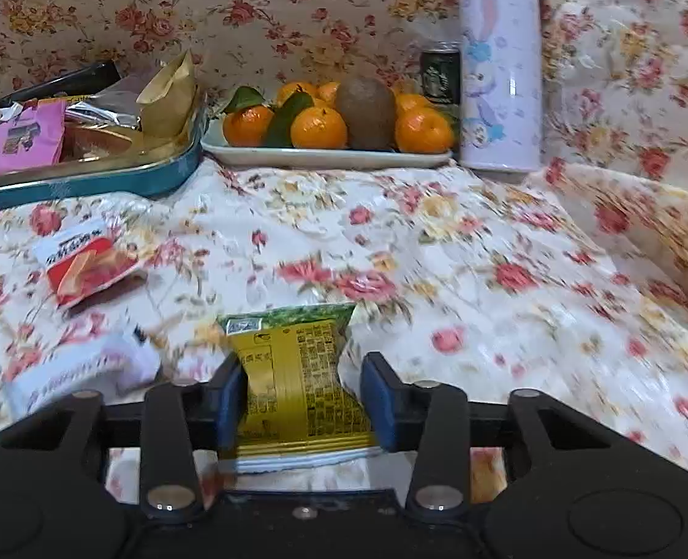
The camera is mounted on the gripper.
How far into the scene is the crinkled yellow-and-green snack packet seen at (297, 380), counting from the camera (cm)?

12.6 centimetres

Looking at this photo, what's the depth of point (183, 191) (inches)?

11.0 inches

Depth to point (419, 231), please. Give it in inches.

9.9 inches

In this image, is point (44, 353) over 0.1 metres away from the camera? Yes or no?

Yes

